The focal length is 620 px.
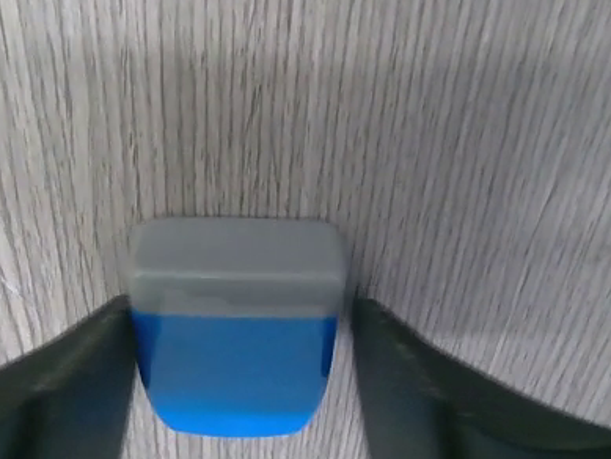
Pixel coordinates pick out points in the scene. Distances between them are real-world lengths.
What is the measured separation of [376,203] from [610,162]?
0.162 ft

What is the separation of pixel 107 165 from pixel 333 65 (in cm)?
5.1

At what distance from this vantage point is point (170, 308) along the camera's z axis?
0.407 ft

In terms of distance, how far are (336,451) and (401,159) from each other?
9.5cm

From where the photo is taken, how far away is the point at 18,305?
0.478 feet

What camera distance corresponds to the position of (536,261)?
0.483ft

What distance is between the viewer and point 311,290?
12.4cm

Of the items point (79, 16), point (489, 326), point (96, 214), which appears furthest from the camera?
point (489, 326)

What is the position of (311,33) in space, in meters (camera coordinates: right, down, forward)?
(0.001, -0.037, 0.116)

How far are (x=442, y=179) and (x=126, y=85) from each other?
6.8 centimetres

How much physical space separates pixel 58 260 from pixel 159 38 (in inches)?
2.30

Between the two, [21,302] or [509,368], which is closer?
[21,302]

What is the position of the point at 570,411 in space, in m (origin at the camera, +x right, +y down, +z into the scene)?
(0.073, 0.050, 0.176)

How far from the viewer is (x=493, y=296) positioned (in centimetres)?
15.2

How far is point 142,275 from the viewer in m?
0.122

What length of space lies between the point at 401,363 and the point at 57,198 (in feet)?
0.267

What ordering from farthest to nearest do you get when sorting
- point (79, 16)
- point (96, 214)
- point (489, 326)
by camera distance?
point (489, 326) > point (96, 214) > point (79, 16)

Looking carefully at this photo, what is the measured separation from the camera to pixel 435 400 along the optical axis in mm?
85

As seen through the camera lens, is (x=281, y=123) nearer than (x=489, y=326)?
Yes

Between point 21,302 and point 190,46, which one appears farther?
point 21,302

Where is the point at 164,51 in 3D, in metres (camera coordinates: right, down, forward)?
(-0.027, -0.034, 0.115)

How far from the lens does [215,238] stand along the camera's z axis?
0.421 feet

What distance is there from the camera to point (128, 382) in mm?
131
